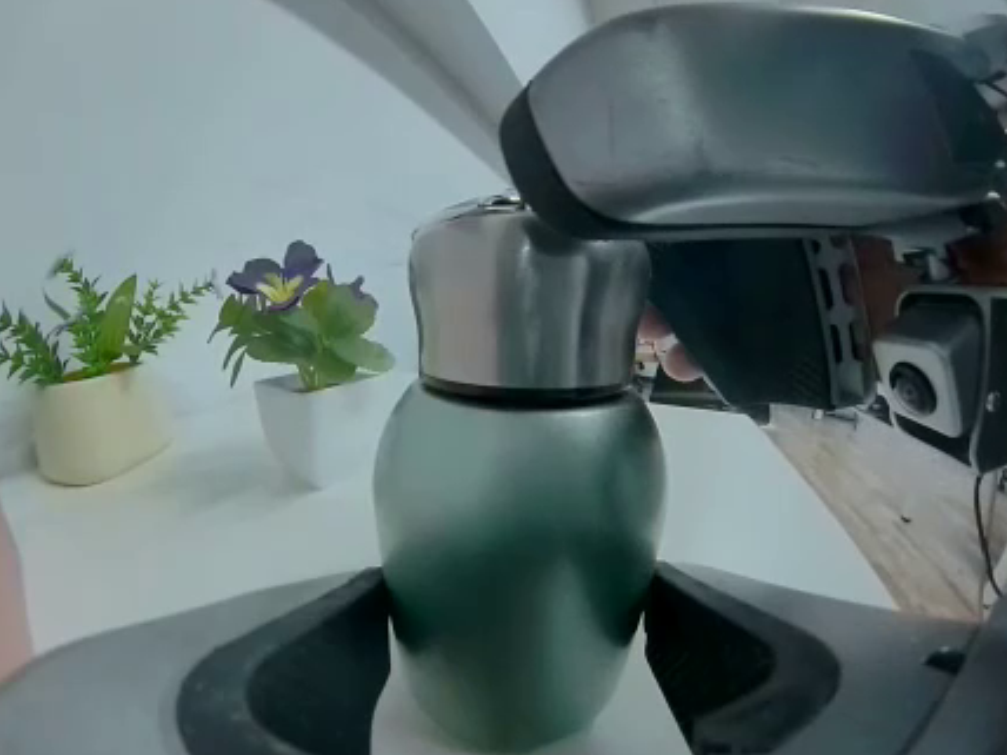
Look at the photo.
**Question:** Looking at the picture, what's the actual width of the steel lid?
**Answer:** approximately 3.0cm

**Question:** real length of the steel lid?
**Answer:** approximately 4.2cm

